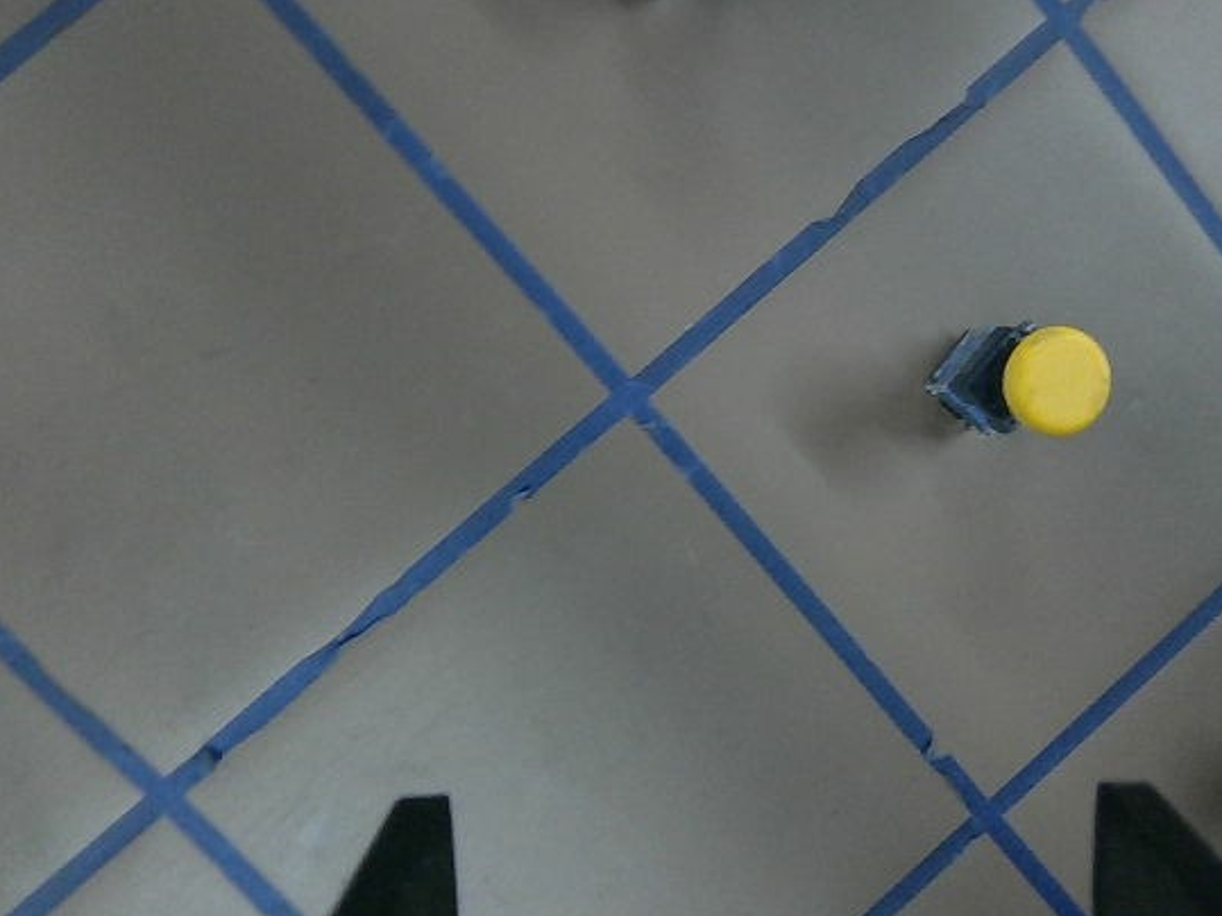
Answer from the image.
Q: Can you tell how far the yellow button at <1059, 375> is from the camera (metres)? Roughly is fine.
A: Its depth is about 0.36 m.
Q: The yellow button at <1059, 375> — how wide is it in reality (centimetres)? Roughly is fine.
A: Something like 4 cm.
